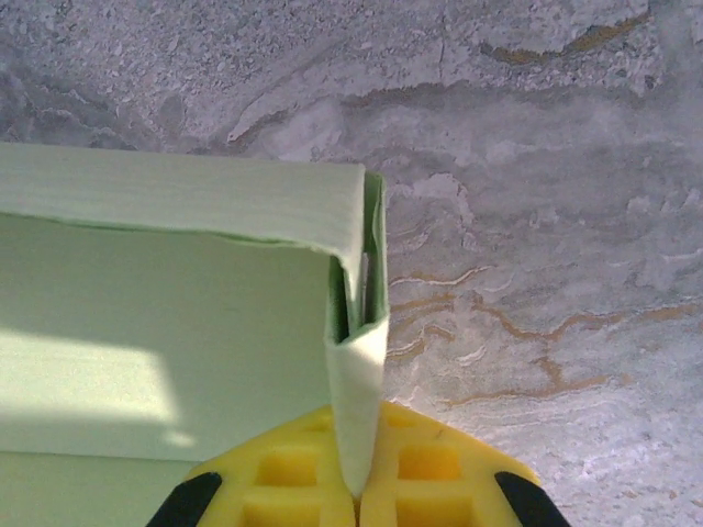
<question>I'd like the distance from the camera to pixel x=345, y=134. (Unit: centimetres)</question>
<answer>12.8 cm</answer>
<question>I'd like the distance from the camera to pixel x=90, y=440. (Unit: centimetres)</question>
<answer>14.8 cm</answer>
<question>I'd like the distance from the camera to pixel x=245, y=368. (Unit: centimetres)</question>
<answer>12.9 cm</answer>
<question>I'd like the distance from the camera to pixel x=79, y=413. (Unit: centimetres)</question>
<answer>14.3 cm</answer>
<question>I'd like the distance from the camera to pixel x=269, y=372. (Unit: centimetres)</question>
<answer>12.9 cm</answer>
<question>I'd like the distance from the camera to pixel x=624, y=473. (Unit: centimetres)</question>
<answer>11.1 cm</answer>
